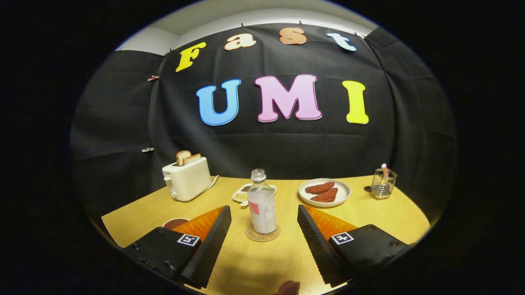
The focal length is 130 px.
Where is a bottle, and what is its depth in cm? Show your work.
Pixel: (262, 203)
Opposite edges: (248, 202), (275, 201)
Apparent span = √((275 − 248)² + (202 − 201)²) = 27 px
Actual span ≈ 5.4 cm
Distance = focal length × actual span ÷ apparent span = 130 × 5.4 ÷ 27 = 26.0 cm
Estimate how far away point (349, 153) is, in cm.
66.3
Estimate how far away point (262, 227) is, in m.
0.261
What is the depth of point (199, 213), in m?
0.386
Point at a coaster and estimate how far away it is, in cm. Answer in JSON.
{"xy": [262, 233], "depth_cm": 26.4}
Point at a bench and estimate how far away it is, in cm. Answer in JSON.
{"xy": [369, 213], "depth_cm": 29.5}
